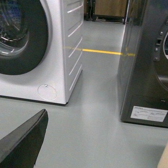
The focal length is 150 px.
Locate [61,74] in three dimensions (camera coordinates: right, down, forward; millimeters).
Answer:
(-112, -50, 782)

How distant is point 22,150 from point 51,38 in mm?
683

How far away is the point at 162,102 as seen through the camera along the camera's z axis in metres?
0.671

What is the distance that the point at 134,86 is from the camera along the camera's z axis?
66.4cm

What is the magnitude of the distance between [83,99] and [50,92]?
210 mm

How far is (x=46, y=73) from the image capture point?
795 mm

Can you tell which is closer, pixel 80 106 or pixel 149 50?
pixel 149 50

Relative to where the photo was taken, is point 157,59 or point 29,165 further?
point 157,59

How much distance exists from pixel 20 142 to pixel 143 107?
710 mm

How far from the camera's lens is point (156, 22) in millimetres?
533

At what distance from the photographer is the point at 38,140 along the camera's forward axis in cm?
8.9

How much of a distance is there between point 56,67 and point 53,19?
0.728ft

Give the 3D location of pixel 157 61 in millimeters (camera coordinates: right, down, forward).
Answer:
(298, -93, 598)

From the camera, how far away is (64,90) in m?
0.828

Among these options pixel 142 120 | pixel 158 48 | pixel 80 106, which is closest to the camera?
pixel 158 48

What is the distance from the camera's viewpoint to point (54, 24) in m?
0.674

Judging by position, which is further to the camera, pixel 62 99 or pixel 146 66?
pixel 62 99

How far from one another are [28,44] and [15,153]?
2.302ft

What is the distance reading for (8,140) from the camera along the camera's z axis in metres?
0.072

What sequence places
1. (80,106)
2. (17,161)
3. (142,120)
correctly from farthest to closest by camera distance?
1. (80,106)
2. (142,120)
3. (17,161)

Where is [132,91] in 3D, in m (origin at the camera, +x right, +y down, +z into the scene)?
(0.224, 0.035, 0.678)

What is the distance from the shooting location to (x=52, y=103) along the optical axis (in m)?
0.896

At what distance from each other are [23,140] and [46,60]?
71.7 centimetres
